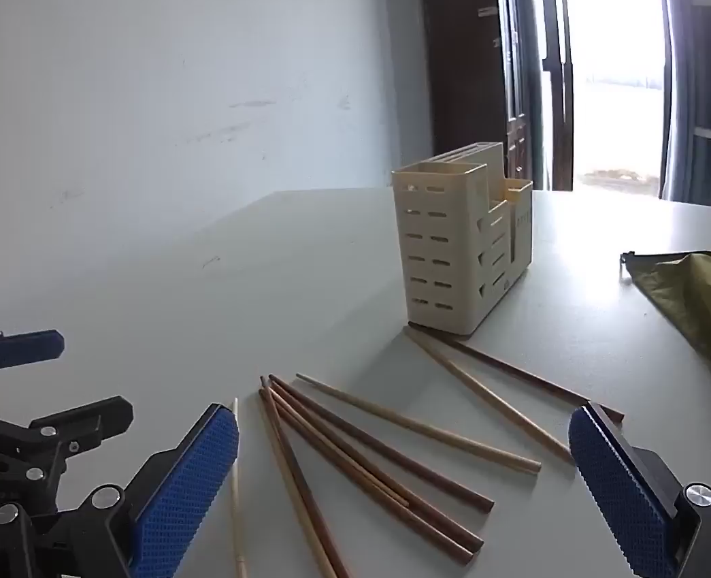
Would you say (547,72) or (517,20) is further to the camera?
(547,72)

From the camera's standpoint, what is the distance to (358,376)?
1.295ft

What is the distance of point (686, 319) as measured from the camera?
362 millimetres

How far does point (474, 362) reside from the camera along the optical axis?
388mm

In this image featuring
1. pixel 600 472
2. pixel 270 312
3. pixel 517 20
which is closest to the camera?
pixel 600 472

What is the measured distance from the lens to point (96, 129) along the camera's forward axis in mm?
770

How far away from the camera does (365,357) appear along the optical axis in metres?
0.42

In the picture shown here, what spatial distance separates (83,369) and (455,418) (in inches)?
18.52

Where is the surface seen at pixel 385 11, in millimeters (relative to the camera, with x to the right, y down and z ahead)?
(95, -1288, 1640)

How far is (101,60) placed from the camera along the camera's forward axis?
725mm

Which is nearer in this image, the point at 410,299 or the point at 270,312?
the point at 410,299

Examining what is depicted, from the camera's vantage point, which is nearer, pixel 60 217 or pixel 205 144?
pixel 60 217

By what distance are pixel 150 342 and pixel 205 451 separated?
479 millimetres

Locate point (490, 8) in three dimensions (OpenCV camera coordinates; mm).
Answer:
(647, -1477, 1747)

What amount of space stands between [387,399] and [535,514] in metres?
0.17

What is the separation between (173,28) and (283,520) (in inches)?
43.57

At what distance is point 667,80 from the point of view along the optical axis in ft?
6.79

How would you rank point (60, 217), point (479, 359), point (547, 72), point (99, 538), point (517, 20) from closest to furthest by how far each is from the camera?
1. point (99, 538)
2. point (479, 359)
3. point (60, 217)
4. point (517, 20)
5. point (547, 72)

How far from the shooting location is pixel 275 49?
1.17 meters

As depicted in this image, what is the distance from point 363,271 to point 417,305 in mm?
197

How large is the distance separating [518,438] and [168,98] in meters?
1.05

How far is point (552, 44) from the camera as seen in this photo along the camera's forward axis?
2.47 meters

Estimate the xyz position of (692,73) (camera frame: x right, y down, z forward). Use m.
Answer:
(2.204, -1.506, 1.855)
